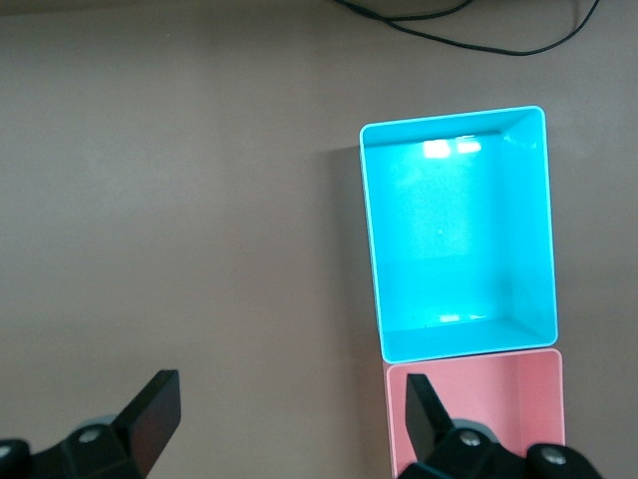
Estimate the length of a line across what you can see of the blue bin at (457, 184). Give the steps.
Actual size ≈ 25.2 cm
Edge pixels: (370, 244), (551, 225)
Size in the image = √((551 - 370)² + (244 - 225)²) = 182 px
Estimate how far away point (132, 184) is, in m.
0.605
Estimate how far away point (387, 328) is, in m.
0.625
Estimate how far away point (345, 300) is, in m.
0.620
